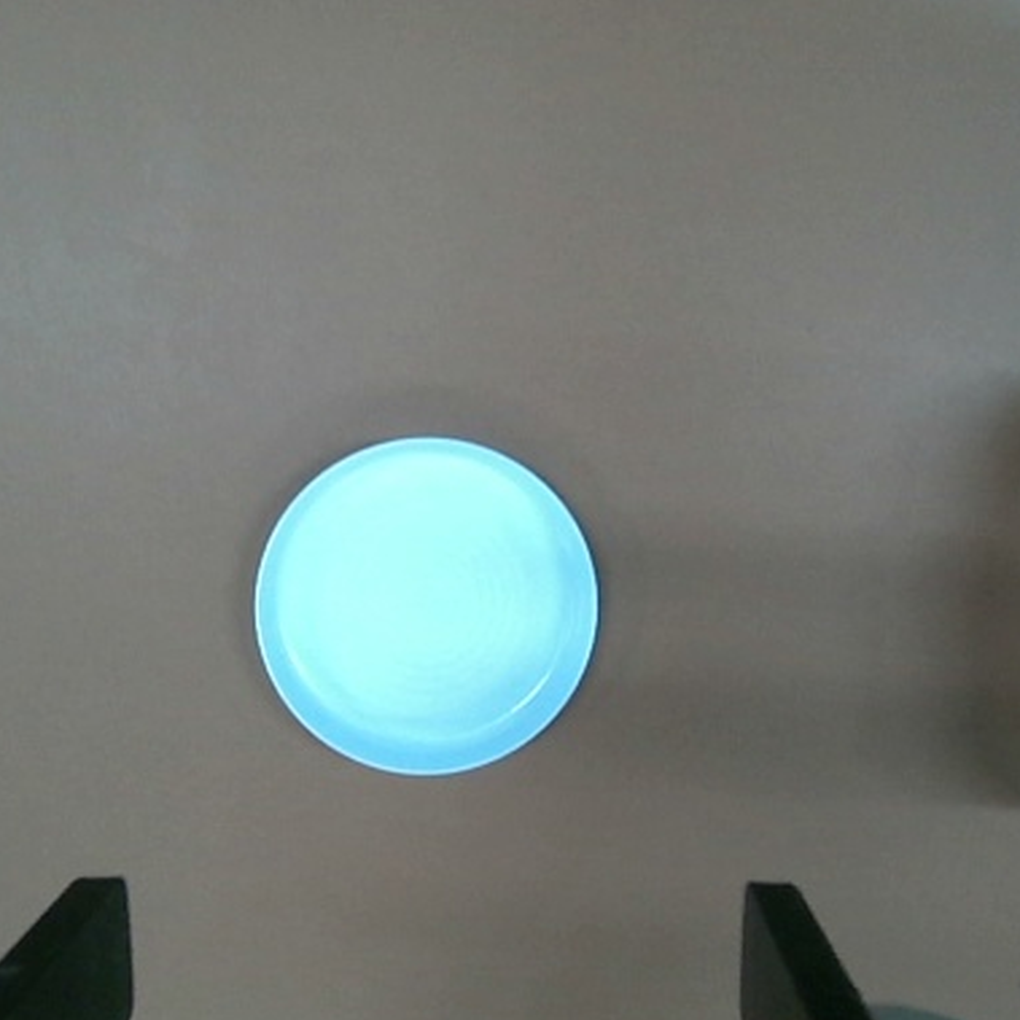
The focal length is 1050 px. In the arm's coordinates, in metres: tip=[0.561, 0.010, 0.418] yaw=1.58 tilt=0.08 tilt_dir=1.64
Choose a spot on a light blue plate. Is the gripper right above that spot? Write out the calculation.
Light blue plate: at (423, 596)
Where the gripper would land: (423, 598)
Offset right in the picture ≈ 0.000 m
Offset up in the picture ≈ 0.002 m
Picture right, in the arm's axes = (cos(yaw), sin(yaw)) = (cos(1.58), sin(1.58)) = (-0.009, 1.000)
Picture up, in the arm's axes = (-sin(yaw), cos(yaw)) = (-1.000, -0.009)
Move = offset right × picture right + offset up × picture up = 0.000 × (-0.009, 1.000) + 0.002 × (-1.000, -0.009) = (-0.002, 0.000) m
Goal = tip + move = (0.561, 0.010) + (-0.002, 0.000) = (0.559, 0.010) m
Distance to move = √((-0.002)² + 0.000²) = 0.002 m
Lined up (within 0.02 m)? 0.002 < 0.02, so yes
